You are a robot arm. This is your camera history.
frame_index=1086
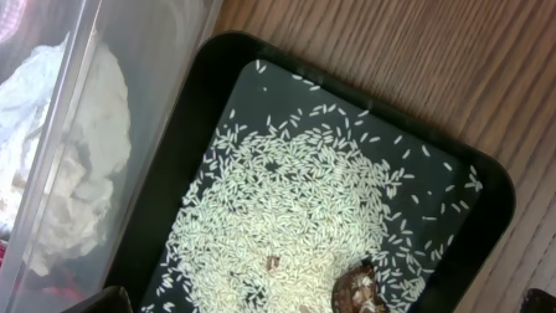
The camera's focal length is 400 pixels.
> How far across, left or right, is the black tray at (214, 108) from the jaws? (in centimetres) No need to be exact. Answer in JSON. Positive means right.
{"right_cm": -7}
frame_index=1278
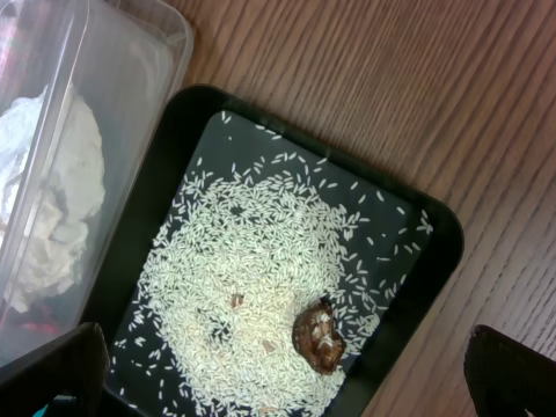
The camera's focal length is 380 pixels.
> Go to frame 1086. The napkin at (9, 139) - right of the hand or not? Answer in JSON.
{"estimate": false}
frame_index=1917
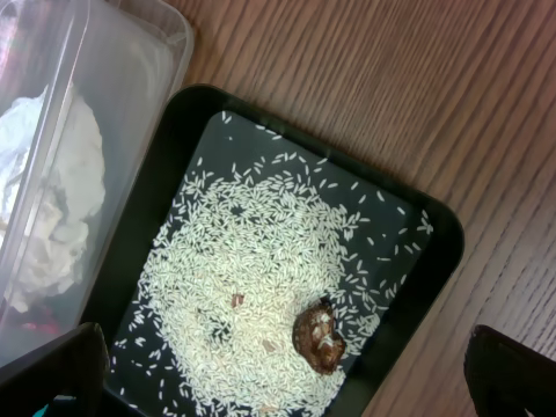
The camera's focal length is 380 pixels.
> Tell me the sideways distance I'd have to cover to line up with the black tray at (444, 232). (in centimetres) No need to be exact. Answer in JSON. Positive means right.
{"right_cm": 10}
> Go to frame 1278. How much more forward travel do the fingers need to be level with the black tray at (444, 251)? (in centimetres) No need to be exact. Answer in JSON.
{"estimate_cm": 12}
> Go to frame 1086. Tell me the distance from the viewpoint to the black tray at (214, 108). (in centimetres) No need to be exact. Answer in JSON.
{"estimate_cm": 26}
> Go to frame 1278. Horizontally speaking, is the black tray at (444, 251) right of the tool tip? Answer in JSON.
{"estimate": true}
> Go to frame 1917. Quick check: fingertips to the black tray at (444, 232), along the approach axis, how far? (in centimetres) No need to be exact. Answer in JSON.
{"estimate_cm": 13}
